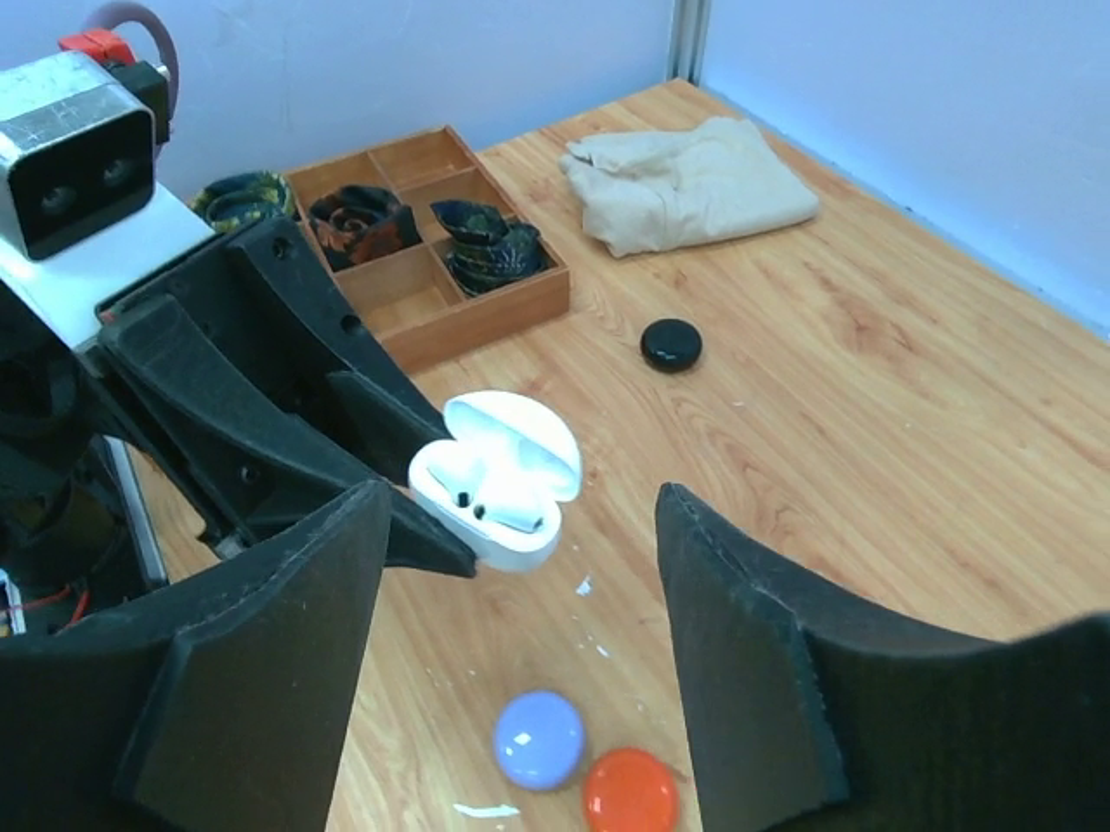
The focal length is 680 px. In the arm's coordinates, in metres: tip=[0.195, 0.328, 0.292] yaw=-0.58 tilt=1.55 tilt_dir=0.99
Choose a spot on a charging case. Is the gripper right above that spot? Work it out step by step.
Charging case: at (507, 429)
Going straight down, the gripper lands at: (548, 766)
Gap right in the picture ≈ -0.007 m
Gap up in the picture ≈ 0.041 m
Picture right, in the arm's axes = (cos(yaw), sin(yaw)) = (cos(-0.58), sin(-0.58)) = (0.836, -0.548)
Picture up, in the arm's axes = (-sin(yaw), cos(yaw)) = (0.548, 0.836)
Move = gap right × picture right + gap up × picture up = -0.007 × (0.836, -0.548) + 0.041 × (0.548, 0.836) = (0.017, 0.038) m
Target = tip + move = (0.195, 0.328) + (0.017, 0.038) = (0.212, 0.366) m
Length of the move = √(0.017² + 0.038²) = 0.042 m
Lined up (within 0.02 m)? 0.042 ≥ 0.02, so no
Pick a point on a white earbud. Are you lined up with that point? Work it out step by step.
White earbud: at (507, 501)
Going straight down, the gripper lands at: (548, 766)
Gap right in the picture ≈ -0.006 m
Gap up in the picture ≈ 0.021 m
Picture right, in the arm's axes = (cos(yaw), sin(yaw)) = (cos(-0.58), sin(-0.58)) = (0.836, -0.548)
Picture up, in the arm's axes = (-sin(yaw), cos(yaw)) = (0.548, 0.836)
Move = gap right × picture right + gap up × picture up = -0.006 × (0.836, -0.548) + 0.021 × (0.548, 0.836) = (0.006, 0.021) m
Target = tip + move = (0.195, 0.328) + (0.006, 0.021) = (0.201, 0.349) m
Length of the move = √(0.006² + 0.021²) = 0.022 m
Lined up (within 0.02 m)? 0.022 ≥ 0.02, so no
